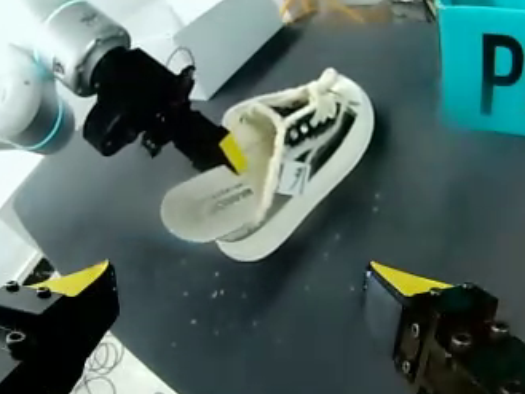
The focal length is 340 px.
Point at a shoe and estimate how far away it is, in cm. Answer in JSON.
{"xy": [302, 136], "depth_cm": 32.9}
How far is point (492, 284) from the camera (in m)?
0.21
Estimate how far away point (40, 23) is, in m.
0.32
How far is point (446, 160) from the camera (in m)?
0.32
